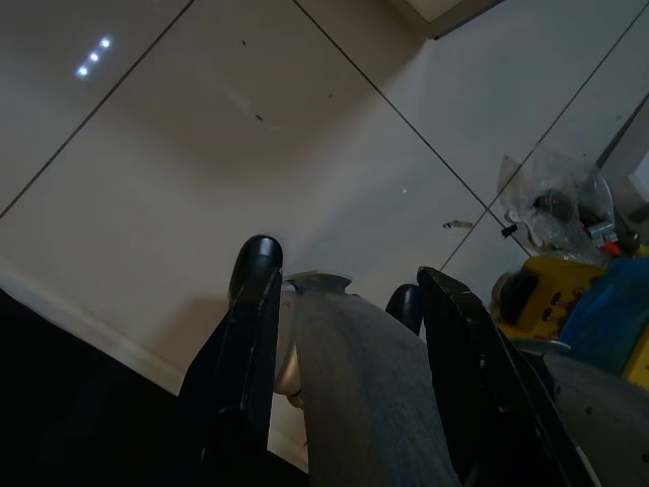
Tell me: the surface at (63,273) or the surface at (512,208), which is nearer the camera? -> the surface at (63,273)
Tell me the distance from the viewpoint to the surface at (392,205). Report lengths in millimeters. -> 724mm
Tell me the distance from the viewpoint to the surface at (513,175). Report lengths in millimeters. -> 789mm
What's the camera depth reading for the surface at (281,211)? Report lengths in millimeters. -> 666mm
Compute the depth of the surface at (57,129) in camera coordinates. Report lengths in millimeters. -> 568mm
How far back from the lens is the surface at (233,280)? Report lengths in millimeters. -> 659mm
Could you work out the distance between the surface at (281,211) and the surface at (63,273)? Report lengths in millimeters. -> 329mm
